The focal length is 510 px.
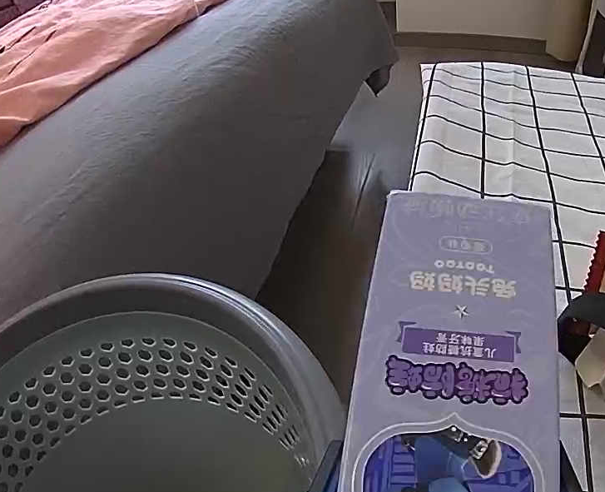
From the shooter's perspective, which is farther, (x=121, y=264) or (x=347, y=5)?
(x=347, y=5)

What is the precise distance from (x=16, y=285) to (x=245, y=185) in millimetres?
319

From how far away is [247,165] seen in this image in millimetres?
592

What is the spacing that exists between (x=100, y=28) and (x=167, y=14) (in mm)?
93

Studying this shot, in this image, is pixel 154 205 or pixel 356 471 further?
pixel 154 205

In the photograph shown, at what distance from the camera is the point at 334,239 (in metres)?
1.047

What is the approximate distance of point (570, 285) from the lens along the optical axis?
0.238 m

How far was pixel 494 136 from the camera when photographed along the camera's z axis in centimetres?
36.0

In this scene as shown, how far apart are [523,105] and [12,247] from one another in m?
0.424

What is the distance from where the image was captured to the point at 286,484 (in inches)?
11.50

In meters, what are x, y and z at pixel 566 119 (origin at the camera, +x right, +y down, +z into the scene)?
(0.215, -0.117, 0.387)

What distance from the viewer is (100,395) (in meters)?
0.304

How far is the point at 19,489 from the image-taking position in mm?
272

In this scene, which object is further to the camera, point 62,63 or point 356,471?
point 62,63

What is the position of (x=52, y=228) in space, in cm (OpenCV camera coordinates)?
(-19.0, -2.1, 35.2)

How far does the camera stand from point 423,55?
181.9cm

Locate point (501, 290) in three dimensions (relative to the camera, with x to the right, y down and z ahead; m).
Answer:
(0.044, 0.010, 0.108)

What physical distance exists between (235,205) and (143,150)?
0.151m

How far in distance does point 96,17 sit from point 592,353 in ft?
2.188

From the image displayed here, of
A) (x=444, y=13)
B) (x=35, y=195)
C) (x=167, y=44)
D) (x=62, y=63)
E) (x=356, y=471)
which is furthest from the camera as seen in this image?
(x=444, y=13)

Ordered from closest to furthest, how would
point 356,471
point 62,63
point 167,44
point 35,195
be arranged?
point 356,471 → point 35,195 → point 62,63 → point 167,44

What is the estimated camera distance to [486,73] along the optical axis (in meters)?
0.462

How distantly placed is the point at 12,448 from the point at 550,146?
43.3 centimetres
